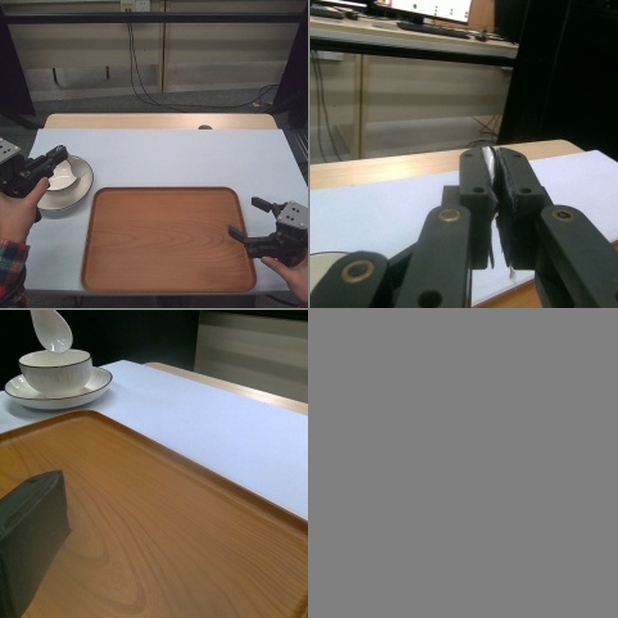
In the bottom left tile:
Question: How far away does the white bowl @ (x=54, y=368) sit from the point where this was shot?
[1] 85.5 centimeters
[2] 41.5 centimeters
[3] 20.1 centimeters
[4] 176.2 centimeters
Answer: 2

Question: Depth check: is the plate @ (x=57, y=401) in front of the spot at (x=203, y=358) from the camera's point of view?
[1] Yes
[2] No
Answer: 1

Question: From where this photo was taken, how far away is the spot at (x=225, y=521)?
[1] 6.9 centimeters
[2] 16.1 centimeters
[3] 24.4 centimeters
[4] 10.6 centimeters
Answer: 3

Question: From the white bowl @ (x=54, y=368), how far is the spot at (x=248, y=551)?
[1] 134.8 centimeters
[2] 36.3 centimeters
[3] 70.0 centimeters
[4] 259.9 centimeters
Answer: 2

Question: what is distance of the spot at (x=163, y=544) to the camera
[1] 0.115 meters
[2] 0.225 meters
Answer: 2

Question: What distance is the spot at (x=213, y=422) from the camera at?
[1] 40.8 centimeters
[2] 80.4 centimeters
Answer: 1

